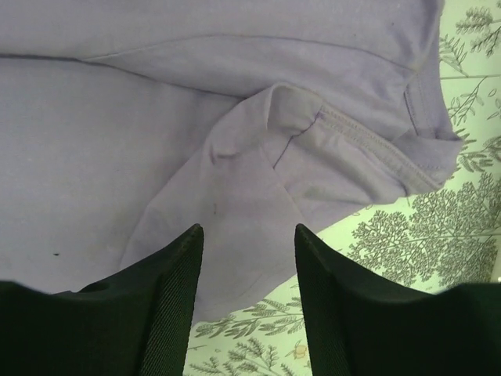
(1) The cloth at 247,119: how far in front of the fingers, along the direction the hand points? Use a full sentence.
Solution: Along the tool axis, the cloth at 247,119 sits beyond the tool tip by 64 millimetres.
